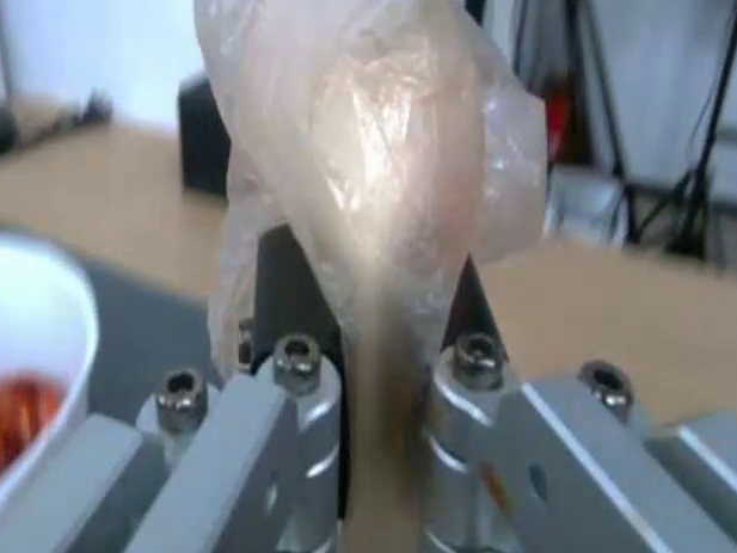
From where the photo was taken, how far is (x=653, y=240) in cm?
219.8

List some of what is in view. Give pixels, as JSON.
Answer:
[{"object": "ball", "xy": [368, 111]}]

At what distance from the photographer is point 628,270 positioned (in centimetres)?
60.0

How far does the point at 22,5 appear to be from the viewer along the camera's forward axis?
2.652ft

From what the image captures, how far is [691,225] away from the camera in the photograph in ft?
6.683

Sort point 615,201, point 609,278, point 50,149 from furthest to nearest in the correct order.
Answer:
point 615,201
point 50,149
point 609,278

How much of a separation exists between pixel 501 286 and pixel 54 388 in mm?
386

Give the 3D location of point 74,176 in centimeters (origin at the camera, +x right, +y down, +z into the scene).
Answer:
(-36.2, -9.2, 67.3)

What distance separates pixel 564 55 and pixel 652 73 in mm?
359

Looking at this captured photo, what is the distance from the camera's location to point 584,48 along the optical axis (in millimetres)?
2627

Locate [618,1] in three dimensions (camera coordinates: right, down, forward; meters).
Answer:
(1.054, -0.882, 2.552)

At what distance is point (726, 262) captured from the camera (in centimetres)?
239.8

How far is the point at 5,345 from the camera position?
36.9 centimetres

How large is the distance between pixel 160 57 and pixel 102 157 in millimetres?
132

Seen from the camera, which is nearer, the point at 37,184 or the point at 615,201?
the point at 37,184

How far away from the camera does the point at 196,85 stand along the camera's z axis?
611 mm

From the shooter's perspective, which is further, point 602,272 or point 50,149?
point 50,149

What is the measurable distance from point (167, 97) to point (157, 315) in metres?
0.372
